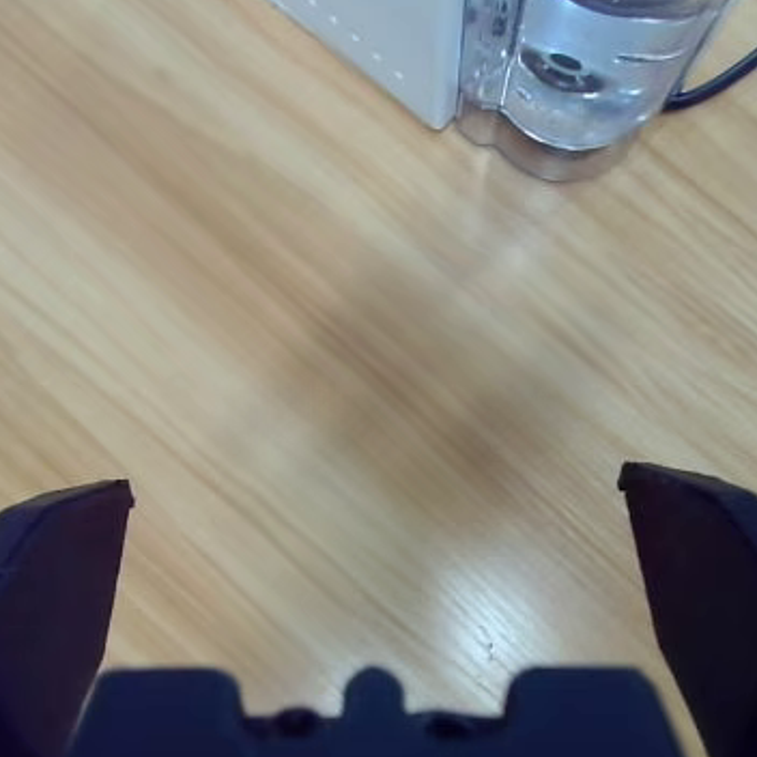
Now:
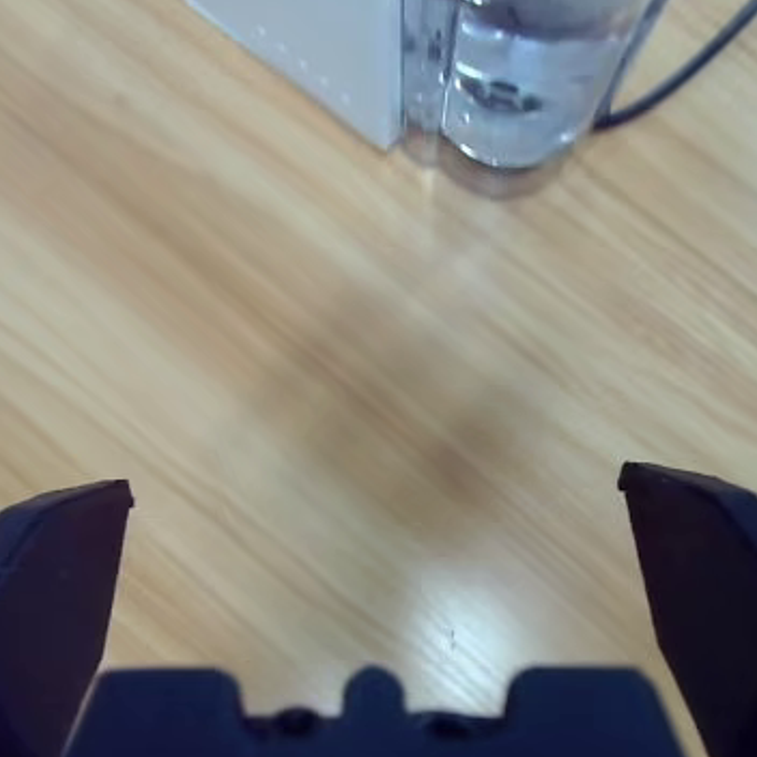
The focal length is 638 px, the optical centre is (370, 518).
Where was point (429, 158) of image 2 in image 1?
[484, 138]
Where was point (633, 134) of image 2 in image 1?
[704, 116]
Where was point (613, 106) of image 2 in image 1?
[686, 86]
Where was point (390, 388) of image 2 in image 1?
[432, 385]
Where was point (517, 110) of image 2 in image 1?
[579, 89]
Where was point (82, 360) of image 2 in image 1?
[116, 347]
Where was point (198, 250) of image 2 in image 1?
[237, 235]
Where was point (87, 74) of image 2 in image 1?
[125, 46]
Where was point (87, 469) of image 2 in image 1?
[116, 458]
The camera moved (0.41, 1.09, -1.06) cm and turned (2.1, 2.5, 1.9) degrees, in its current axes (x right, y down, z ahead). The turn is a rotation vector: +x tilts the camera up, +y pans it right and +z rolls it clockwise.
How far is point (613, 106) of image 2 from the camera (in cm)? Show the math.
Match in image 1: (686, 86)
Lens distortion: small
With the camera's turn undone = (686, 86) rotated by (-2.1, -2.5, -1.9) degrees = (632, 118)
Disparity in x = 632 - 613 = 19 px
Pixels from centre = 632 - 370 = 262 px
Depth = (focal length * move right - pixels from centre * move ahead) / disparity = (638 * 0.41 - 262 * (-1.06)) / 19 = (261.58 - (-277.72)) / 19 = 539.3 / 19 = 28.4 cm
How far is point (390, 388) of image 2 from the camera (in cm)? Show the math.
Match in image 1: (432, 385)
Lens distortion: small
With the camera's turn undone = (432, 385) rotated by (-2.1, -2.5, -1.9) degrees = (400, 408)
Disparity in y = 408 - 388 = 20 px
Pixels from centre = 408 - 518 = -110 px
Depth = (focal length * move down - pixels from centre * move ahead) / disparity = (638 * 1.09 - (-110) * (-1.06)) / 20 = (695.42 - 116.6) / 20 = 578.82 / 20 = 28.9 cm
